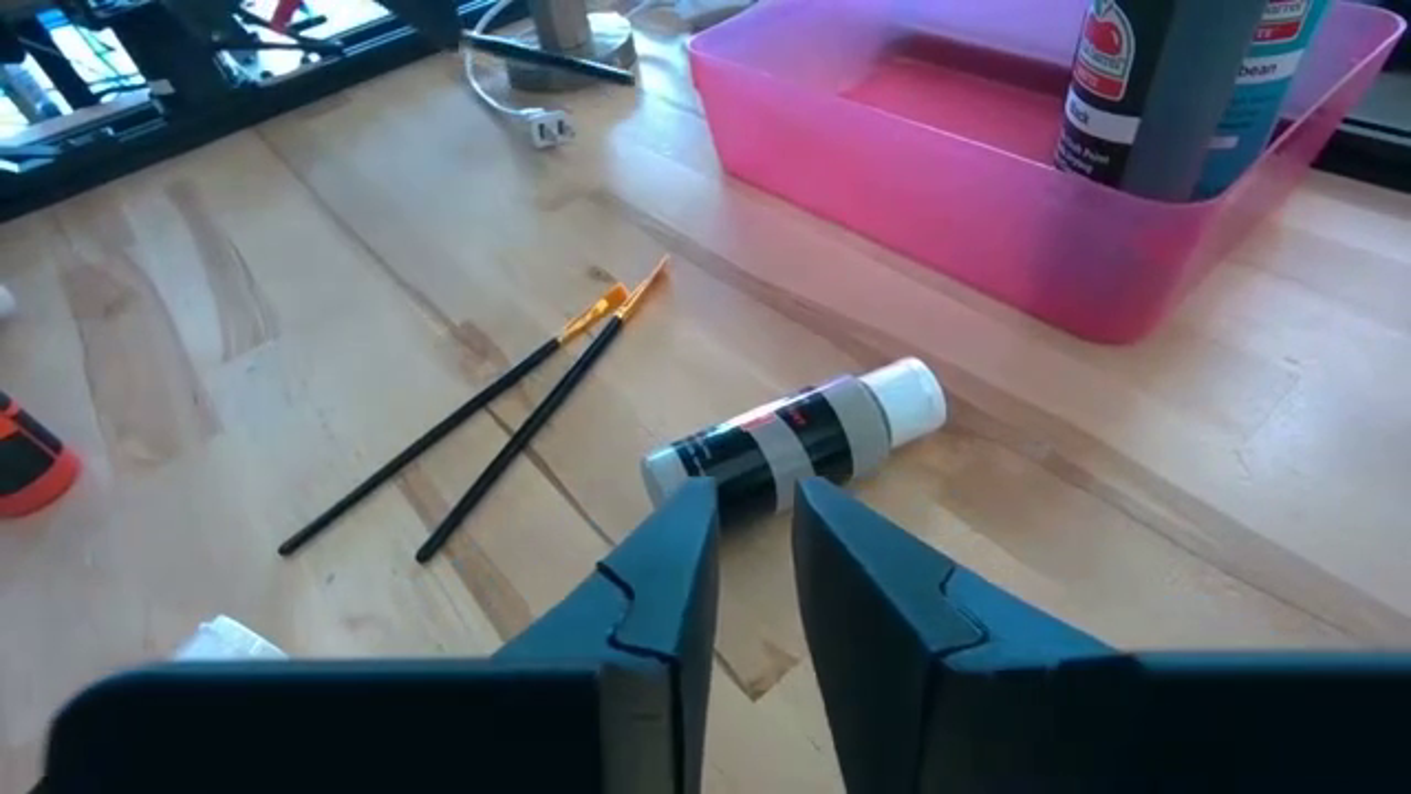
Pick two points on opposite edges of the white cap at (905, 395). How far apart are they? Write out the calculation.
Real span ≈ 2.4 cm
Opposite edges: (891, 364), (923, 432)
Span in the image = √((923 - 891)² + (432 - 364)²) = 75 px
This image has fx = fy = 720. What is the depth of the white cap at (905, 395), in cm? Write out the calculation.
Distance from the camera = focal length · real span / span in the image = 720 · 2.4 / 75 = 23.0 cm
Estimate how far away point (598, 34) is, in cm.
52.2
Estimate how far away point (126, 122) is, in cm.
50.7
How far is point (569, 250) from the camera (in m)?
0.363
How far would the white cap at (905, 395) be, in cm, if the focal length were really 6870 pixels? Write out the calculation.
Distance from the camera = focal length · real span / span in the image = 6870 · 2.4 / 75 = 219.8 cm
